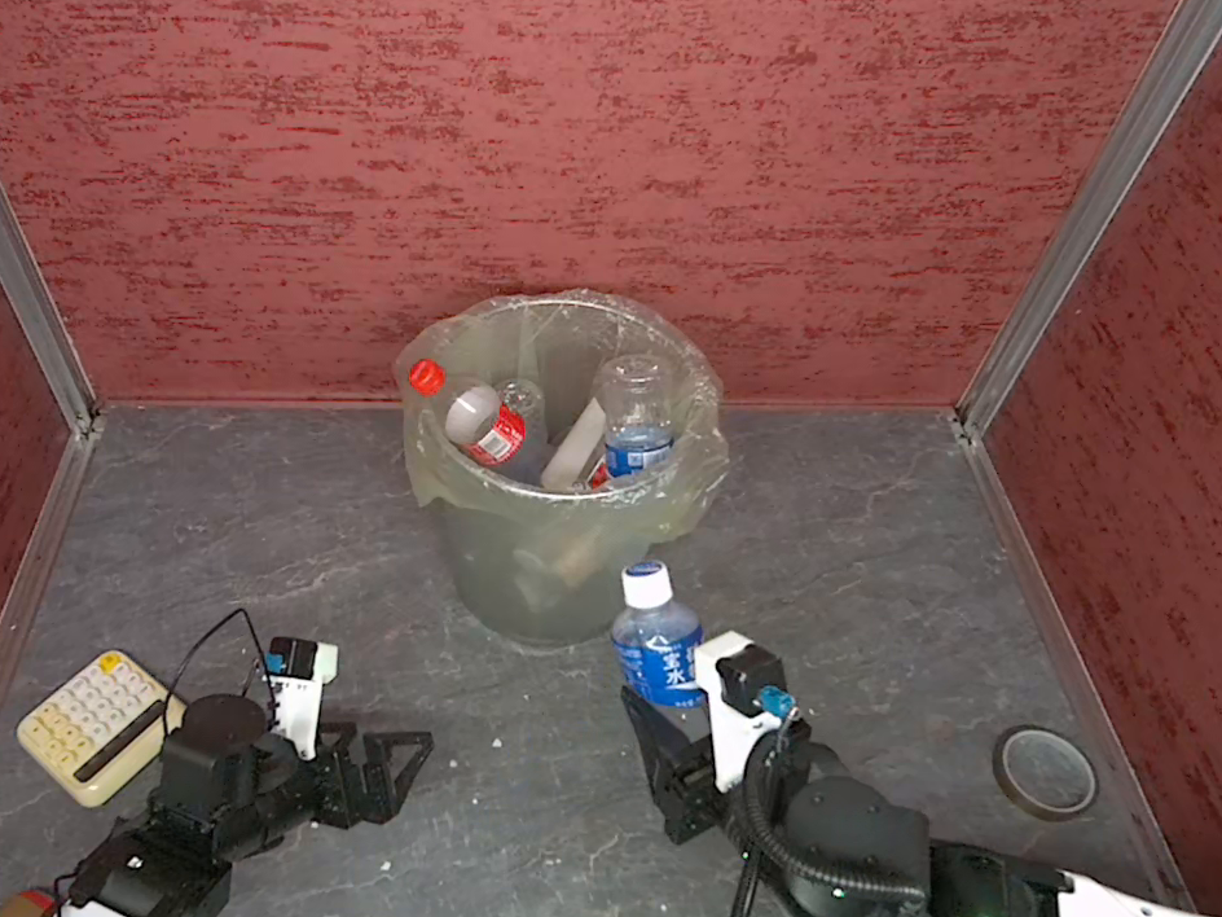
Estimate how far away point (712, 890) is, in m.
0.858
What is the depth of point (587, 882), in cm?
86.0
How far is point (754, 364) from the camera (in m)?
1.214
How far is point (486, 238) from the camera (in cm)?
106.2
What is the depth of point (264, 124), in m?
0.963
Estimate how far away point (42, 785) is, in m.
0.920
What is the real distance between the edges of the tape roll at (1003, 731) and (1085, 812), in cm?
9.8
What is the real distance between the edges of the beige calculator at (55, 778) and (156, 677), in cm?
12.8
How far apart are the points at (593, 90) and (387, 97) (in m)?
0.204
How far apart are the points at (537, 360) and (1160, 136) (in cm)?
65.7
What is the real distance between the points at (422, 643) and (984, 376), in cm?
79.7
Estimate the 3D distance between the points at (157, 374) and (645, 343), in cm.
67.9
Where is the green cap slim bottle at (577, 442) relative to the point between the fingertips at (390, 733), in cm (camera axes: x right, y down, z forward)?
17.7, -26.3, 12.8
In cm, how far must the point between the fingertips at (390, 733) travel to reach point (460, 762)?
13.8
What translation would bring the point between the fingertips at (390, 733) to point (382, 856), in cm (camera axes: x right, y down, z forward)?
-1.3, 12.7, 5.1
